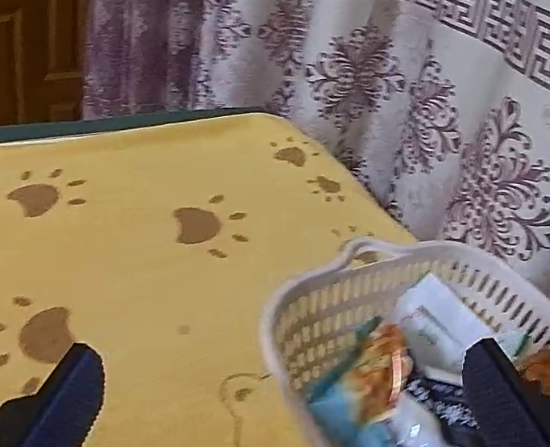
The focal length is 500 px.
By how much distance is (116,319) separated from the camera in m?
0.28

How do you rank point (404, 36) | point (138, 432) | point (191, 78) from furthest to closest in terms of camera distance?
point (191, 78), point (404, 36), point (138, 432)

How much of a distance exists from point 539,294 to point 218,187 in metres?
0.26

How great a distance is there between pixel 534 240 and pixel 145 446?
287 mm

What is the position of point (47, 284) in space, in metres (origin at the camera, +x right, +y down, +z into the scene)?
(-0.146, 0.040, 0.294)

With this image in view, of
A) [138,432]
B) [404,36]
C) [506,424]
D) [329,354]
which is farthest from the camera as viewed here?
[404,36]

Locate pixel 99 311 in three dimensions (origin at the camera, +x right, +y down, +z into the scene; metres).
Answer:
(-0.107, 0.054, 0.286)

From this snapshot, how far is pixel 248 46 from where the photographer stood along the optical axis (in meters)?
0.65

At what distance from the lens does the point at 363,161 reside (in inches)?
24.10

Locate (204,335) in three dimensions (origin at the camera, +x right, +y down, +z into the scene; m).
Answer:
(-0.042, 0.066, 0.288)

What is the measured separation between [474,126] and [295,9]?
0.36m

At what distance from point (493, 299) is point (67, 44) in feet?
3.96

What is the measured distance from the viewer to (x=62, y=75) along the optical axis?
1.19m

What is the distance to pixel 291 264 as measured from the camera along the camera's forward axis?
0.35 metres

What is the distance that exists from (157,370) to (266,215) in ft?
0.55

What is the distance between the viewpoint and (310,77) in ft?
1.72

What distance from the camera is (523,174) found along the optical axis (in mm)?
314

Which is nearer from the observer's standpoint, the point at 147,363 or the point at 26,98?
the point at 147,363

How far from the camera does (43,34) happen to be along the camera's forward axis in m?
1.10

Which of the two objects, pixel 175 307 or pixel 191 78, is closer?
pixel 175 307

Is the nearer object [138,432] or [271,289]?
[138,432]

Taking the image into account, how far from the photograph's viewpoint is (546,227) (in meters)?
0.31

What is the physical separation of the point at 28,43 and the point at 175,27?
509mm
